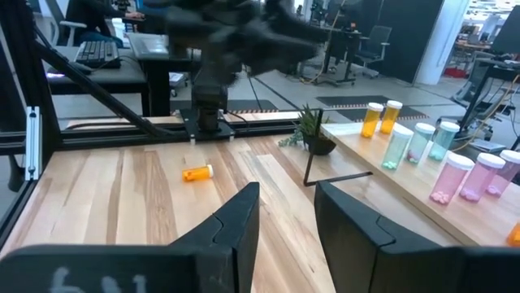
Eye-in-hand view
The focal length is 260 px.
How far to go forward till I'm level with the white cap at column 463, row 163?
~18.4 cm
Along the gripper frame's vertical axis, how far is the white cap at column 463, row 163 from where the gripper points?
down: 6.8 cm
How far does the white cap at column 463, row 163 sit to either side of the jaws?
right: 22.5 cm
